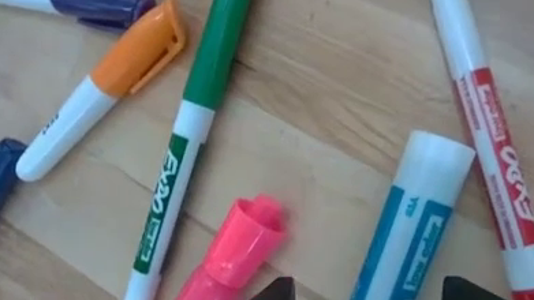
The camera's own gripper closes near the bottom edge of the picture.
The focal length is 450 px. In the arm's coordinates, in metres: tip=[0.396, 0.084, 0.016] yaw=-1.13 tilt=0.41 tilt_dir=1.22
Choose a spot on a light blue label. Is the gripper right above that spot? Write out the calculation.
Light blue label: at (406, 233)
Where the gripper would land: (376, 279)
Gap right in the image ~ 0.007 m
Gap up in the image ~ 0.012 m
Image right, in the arm's axes = (cos(yaw), sin(yaw)) = (cos(-1.13), sin(-1.13)) = (0.427, -0.904)
Image up, in the arm's axes = (-sin(yaw), cos(yaw)) = (0.904, 0.427)
Move = gap right * image right + gap up * image up = 0.007 * (0.427, -0.904) + 0.012 * (0.904, 0.427) = (0.014, -0.001) m
New position = tip + move = (0.396, 0.084) + (0.014, -0.001) = (0.410, 0.083) m
Distance to move = sqrt(0.014**2 + (-0.001)**2) = 0.014 m
Lined up (within 0.02 m)? 0.014 < 0.02, so yes
